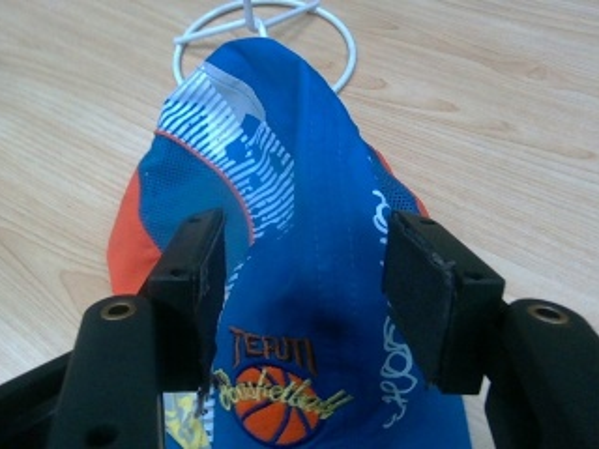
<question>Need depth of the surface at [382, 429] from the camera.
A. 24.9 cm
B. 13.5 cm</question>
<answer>B</answer>
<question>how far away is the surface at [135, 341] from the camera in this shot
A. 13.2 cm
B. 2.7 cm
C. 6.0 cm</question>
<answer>C</answer>
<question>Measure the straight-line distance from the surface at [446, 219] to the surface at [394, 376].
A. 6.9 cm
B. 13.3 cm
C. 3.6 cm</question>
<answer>B</answer>
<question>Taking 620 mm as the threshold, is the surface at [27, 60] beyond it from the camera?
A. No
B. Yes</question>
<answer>A</answer>
